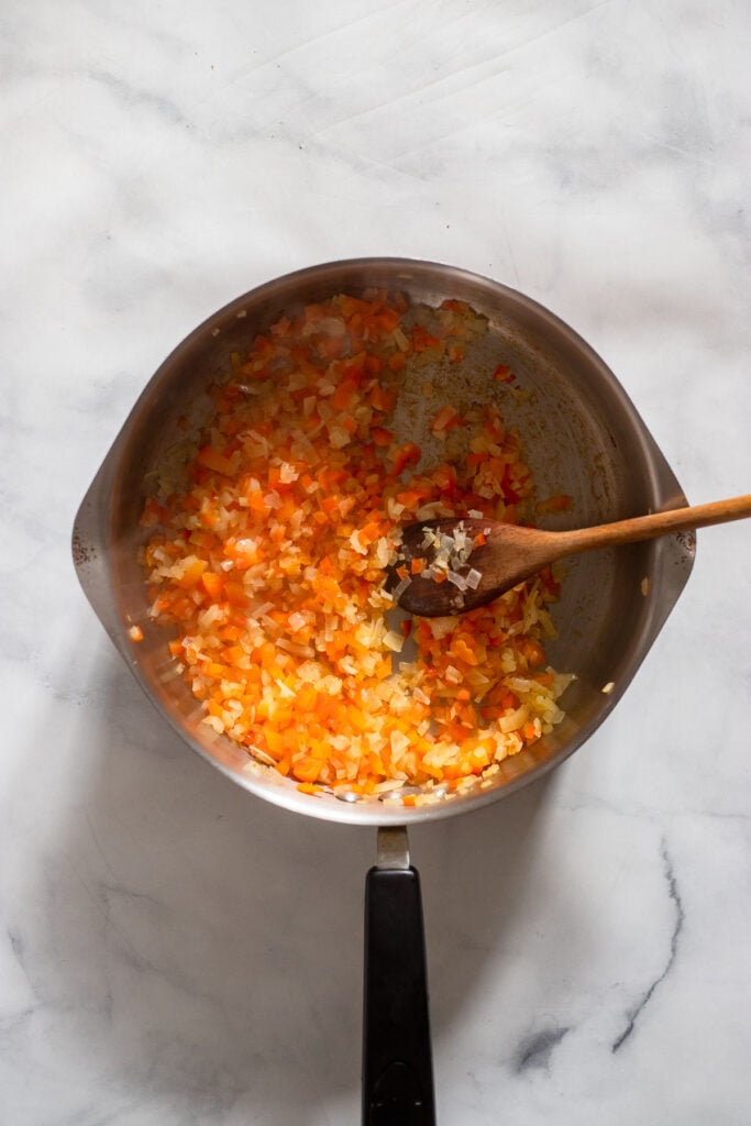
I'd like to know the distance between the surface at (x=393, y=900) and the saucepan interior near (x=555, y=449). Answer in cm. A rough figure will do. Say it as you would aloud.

Eighteen centimetres.

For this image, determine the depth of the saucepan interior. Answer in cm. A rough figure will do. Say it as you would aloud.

Fifty-eight centimetres.

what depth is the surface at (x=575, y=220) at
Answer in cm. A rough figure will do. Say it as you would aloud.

Fifty-nine centimetres.

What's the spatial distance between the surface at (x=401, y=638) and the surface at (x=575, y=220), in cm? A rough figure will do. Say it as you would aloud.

Seventeen centimetres.

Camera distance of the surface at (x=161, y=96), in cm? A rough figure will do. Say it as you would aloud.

Fifty-eight centimetres.

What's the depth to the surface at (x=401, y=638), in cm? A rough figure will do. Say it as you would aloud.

Fifty-eight centimetres.

